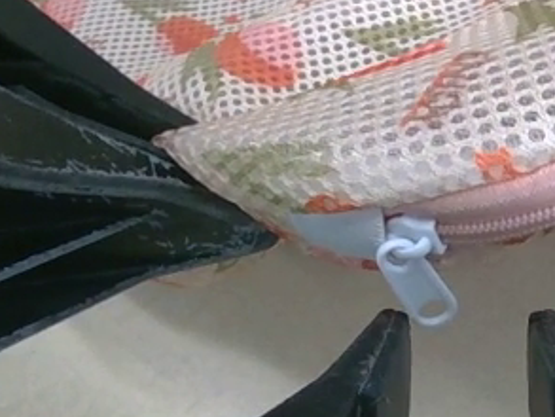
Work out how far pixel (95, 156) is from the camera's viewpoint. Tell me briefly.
It's about 14.2cm away.

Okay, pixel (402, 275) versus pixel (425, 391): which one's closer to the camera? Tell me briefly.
Pixel (402, 275) is nearer the lens.

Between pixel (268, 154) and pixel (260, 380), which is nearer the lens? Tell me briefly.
The nearer one is pixel (268, 154).

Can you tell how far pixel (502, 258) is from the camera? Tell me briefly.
The depth is 27.4cm.

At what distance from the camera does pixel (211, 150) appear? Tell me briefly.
Approximately 14.5cm.

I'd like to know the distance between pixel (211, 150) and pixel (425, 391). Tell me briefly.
About 15.8cm, straight-line.

